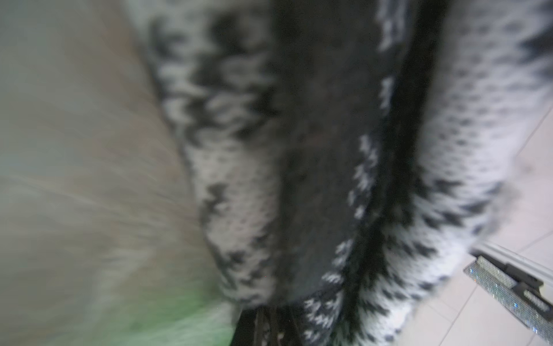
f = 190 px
Prompt: is the point at [419, 327] nearer to camera compared to the point at [266, 311]
Response: no

Prompt: Quick one: depth of the point at [489, 305]?
Response: approx. 0.58 m

Prompt: Please determine how far apart the point at [429, 325] and the point at [419, 327] are.
Response: approx. 0.03 m

Prompt: What's the z-distance of the point at [420, 331] from the camera?
Response: approx. 0.66 m

Prompt: please estimate depth for the point at [306, 306]
Response: approx. 0.08 m

